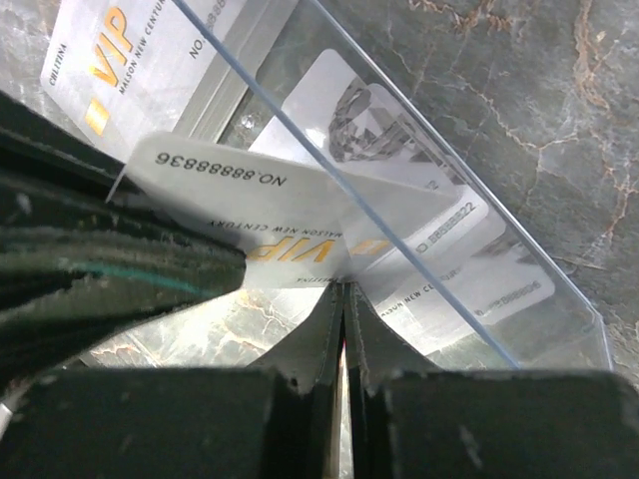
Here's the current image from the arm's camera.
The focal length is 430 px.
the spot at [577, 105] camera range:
10.9 centimeters.
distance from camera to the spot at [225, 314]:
20.7 centimeters.
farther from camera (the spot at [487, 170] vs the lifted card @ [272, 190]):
The spot at [487, 170].
